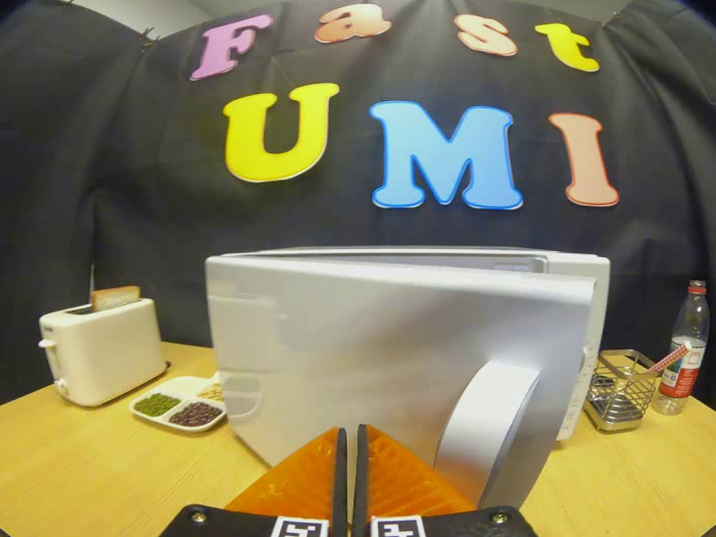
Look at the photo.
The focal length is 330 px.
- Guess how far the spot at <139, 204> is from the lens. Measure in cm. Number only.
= 76.2
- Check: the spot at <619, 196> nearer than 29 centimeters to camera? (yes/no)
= no
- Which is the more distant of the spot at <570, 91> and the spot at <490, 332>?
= spot at <570, 91>
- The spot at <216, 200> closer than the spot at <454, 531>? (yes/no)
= no
